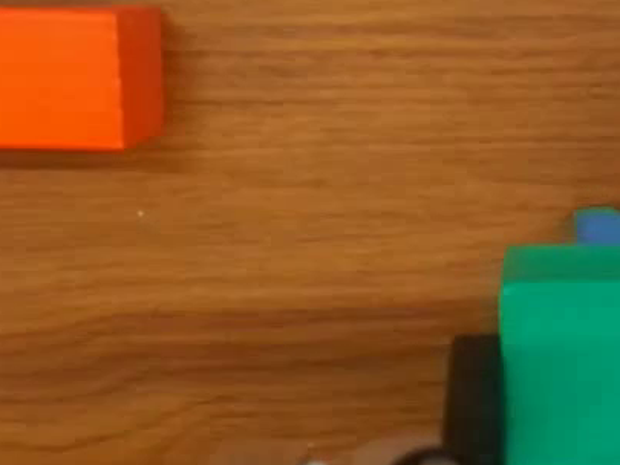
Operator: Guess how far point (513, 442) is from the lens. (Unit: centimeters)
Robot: It's 15.9 centimeters away.
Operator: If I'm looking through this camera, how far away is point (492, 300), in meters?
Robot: Somewhere near 0.281 meters.
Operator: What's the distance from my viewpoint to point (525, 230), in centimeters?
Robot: I'd say 27.5 centimeters.
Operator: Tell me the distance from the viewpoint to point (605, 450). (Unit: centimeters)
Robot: Roughly 15.8 centimeters.
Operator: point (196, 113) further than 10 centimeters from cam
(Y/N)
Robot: Y
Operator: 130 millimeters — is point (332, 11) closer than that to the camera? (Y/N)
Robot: N
